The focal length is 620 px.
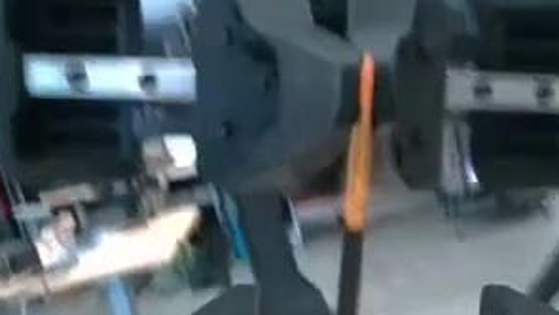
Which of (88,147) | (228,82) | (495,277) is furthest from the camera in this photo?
(495,277)

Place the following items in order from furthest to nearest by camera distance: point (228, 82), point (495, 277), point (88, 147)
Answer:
point (495, 277) > point (88, 147) > point (228, 82)

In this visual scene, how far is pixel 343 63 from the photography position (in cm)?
11.3

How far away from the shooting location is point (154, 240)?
7.011ft

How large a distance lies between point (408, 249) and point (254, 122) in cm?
384.2

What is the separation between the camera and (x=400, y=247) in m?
3.96

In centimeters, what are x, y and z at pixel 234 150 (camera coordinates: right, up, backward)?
(-1.2, 0.1, -17.2)

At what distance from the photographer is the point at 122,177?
193mm

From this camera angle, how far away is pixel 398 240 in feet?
13.49

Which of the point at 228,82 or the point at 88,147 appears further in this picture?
the point at 88,147

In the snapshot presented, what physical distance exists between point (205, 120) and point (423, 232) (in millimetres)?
4172

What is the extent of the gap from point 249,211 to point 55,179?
37.3 cm

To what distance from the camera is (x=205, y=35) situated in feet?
0.56

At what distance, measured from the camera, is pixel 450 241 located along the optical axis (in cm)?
381.5

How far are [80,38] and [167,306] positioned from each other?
3.59 metres

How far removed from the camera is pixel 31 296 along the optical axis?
188.7 centimetres

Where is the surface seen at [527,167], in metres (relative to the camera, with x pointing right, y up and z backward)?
(0.081, -0.003, -0.195)

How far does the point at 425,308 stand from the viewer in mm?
2903

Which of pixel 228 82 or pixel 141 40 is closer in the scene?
pixel 228 82

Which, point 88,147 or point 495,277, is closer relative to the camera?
point 88,147

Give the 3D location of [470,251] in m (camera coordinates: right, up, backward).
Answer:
(1.141, -0.559, -3.556)

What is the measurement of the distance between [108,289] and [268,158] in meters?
2.18

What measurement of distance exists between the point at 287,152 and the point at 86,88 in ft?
0.24
